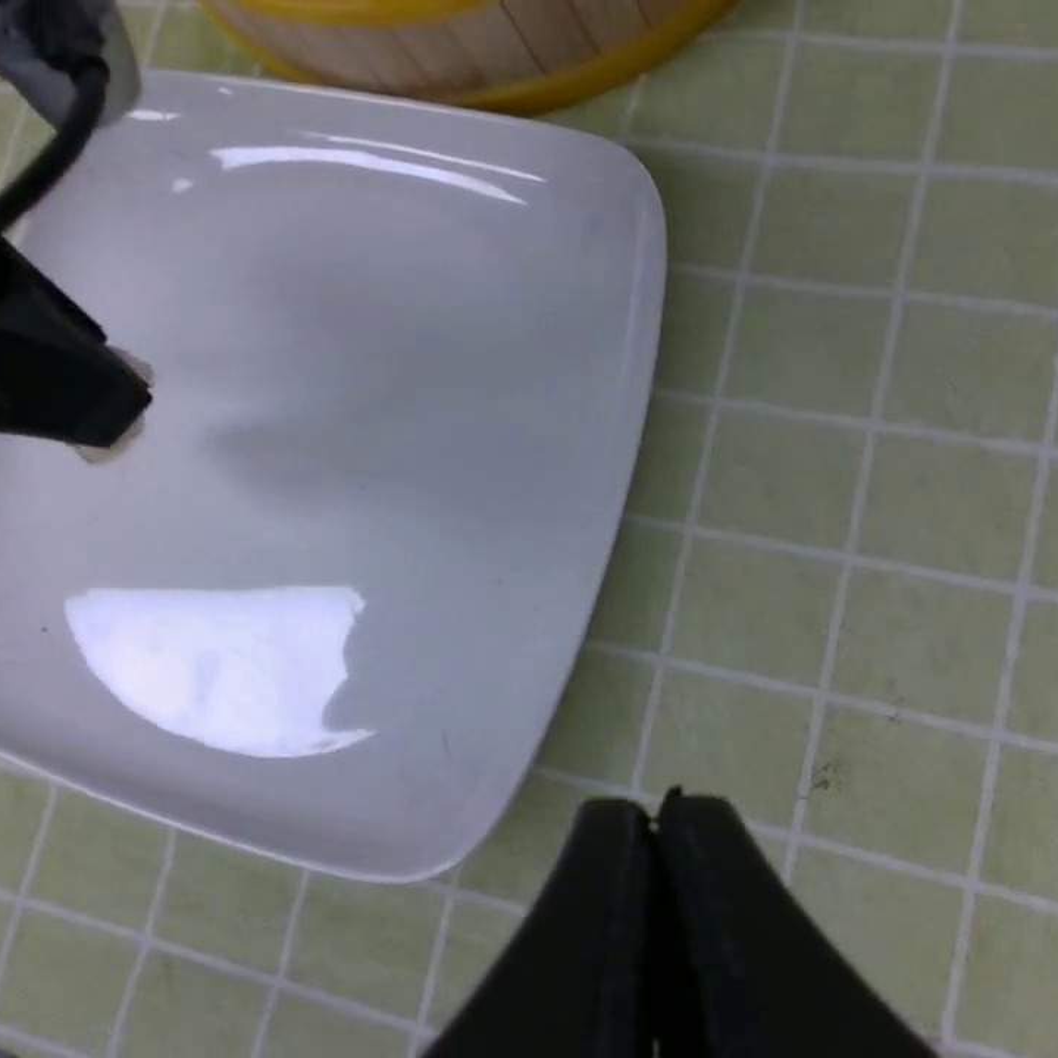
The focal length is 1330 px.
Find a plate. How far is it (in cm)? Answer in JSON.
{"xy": [346, 443], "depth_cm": 42.4}
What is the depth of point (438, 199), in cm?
42.9
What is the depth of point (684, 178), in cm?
41.4
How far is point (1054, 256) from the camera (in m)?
0.377
